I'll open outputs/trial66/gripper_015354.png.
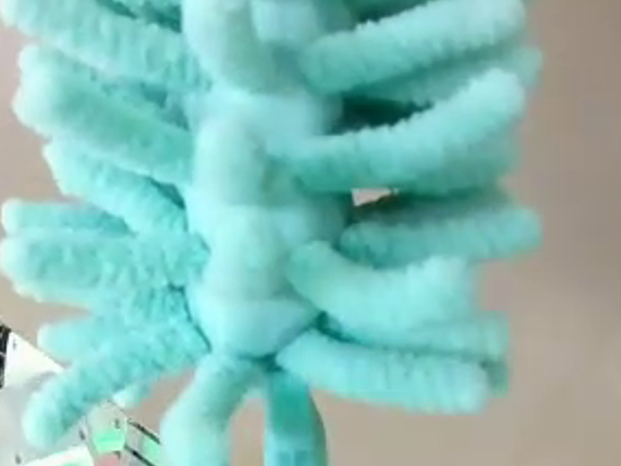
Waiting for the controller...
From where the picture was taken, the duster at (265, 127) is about ten centimetres away.
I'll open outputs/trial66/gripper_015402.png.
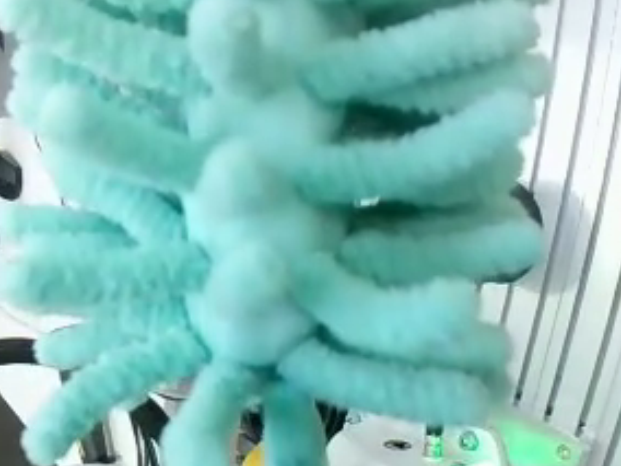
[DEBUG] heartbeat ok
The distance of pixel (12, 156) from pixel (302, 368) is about one hundred nine centimetres.
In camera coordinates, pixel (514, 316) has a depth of fifty-eight centimetres.
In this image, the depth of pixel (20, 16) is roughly ten centimetres.
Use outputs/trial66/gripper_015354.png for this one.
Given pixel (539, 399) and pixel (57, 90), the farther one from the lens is pixel (539, 399).
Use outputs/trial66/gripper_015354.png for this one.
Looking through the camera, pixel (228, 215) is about ten centimetres away.
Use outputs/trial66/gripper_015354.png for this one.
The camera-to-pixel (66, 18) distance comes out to ten centimetres.
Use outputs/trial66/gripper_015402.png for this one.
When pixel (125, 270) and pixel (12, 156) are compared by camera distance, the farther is pixel (12, 156).
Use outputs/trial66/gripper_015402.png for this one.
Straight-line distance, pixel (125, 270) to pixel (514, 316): fifty-two centimetres.
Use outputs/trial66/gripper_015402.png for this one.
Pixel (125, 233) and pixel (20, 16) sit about three centimetres from each other.
